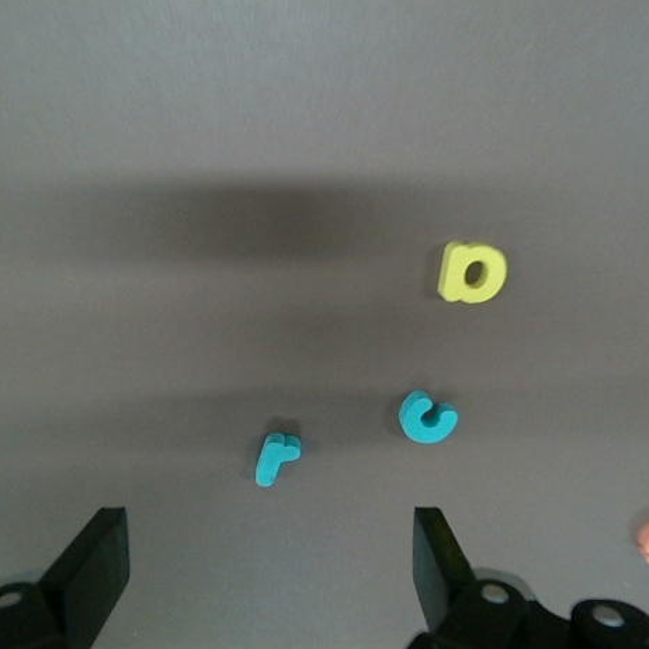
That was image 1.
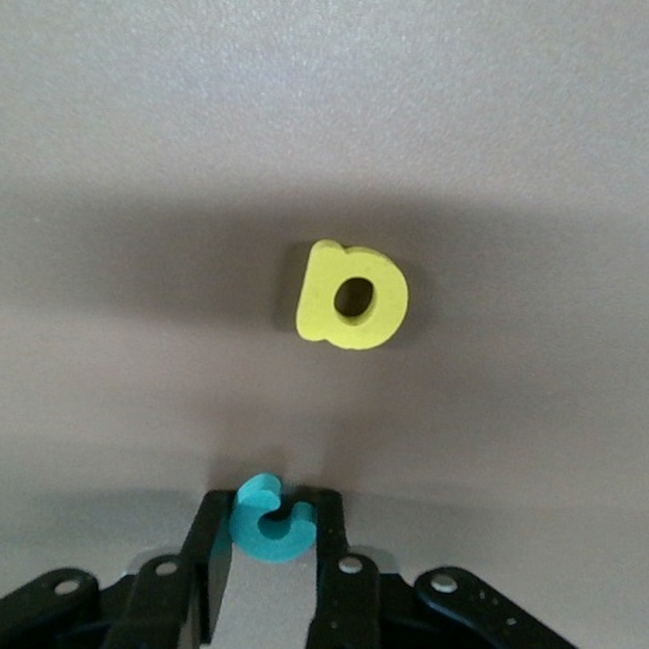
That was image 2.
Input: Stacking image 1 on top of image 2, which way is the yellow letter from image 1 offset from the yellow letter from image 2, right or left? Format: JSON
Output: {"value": "right"}
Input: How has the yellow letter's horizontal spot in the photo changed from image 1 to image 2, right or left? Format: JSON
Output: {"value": "left"}
